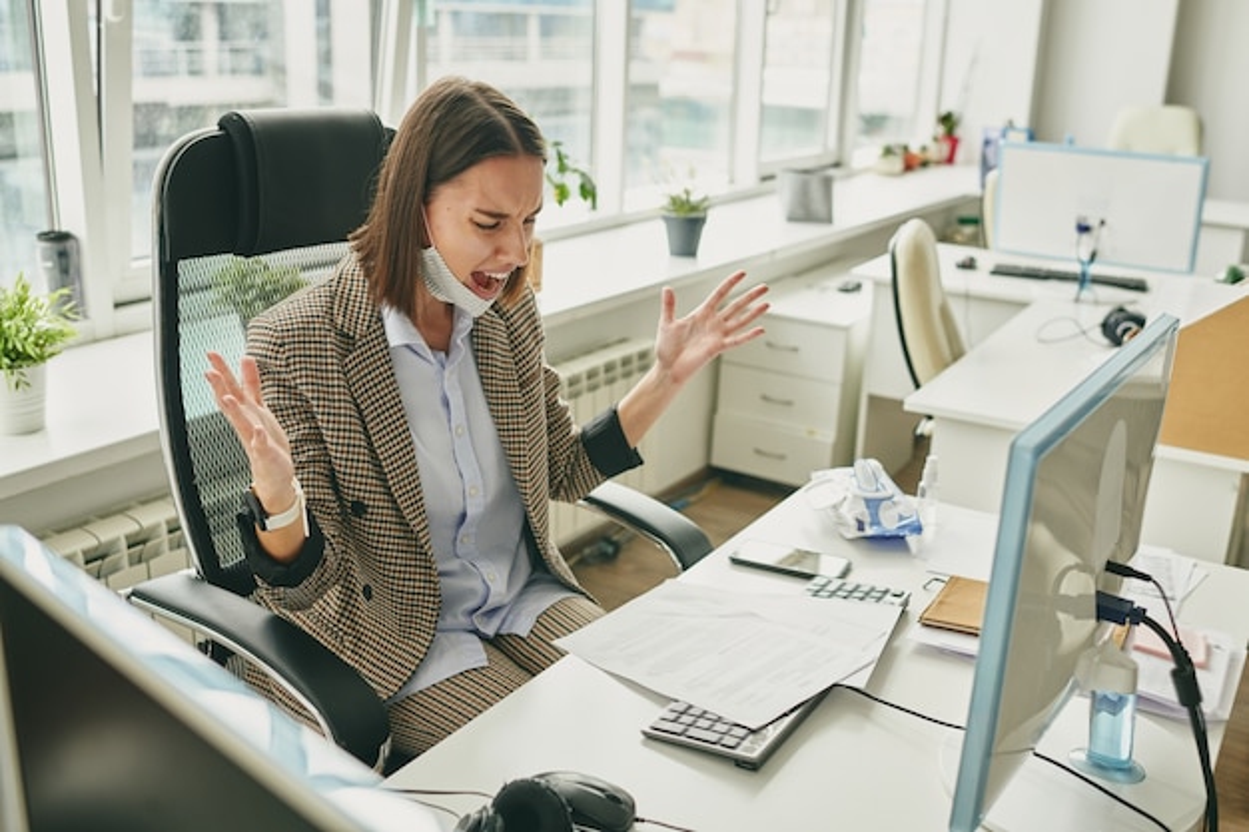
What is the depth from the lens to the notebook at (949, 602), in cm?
159.8
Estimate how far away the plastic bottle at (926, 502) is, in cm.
196.7
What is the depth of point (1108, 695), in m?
1.311
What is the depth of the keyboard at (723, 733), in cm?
130.9
